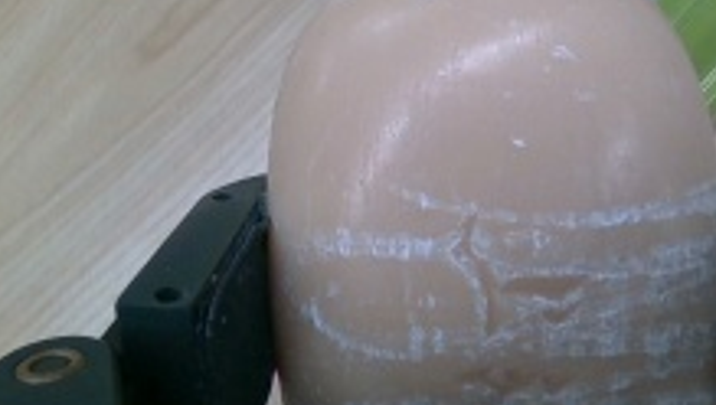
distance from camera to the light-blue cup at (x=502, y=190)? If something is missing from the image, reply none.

none

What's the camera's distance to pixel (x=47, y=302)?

0.196 metres

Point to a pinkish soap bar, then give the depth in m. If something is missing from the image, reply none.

(x=498, y=269), 0.066 metres

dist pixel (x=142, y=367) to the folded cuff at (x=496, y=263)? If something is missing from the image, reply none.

none

